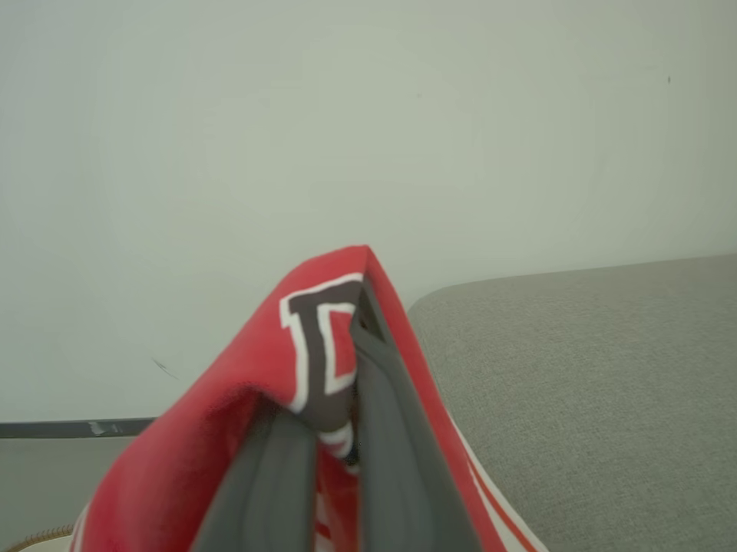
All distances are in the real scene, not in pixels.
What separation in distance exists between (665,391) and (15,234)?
84.3 cm

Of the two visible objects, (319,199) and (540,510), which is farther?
(319,199)

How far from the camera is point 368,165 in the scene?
0.53 m

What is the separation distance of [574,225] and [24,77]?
79.9 cm

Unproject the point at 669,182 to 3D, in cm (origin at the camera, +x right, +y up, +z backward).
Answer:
(41.6, 13.1, -56.1)

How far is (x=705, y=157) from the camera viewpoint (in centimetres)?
54.8

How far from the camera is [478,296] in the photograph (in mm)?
499

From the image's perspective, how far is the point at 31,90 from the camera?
45.0 cm

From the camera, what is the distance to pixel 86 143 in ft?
1.60

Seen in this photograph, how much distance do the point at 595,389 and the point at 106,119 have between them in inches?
25.35

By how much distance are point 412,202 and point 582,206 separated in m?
0.24

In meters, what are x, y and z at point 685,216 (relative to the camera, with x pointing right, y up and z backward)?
(0.455, 0.086, -0.585)

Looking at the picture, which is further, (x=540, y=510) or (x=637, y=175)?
(x=637, y=175)

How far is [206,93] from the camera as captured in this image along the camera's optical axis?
0.47 m

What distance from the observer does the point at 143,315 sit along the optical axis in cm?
61.9

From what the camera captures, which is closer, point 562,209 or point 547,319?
point 547,319

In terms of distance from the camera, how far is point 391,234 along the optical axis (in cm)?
57.7

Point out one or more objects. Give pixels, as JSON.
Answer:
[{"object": "red clothing", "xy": [173, 468]}]
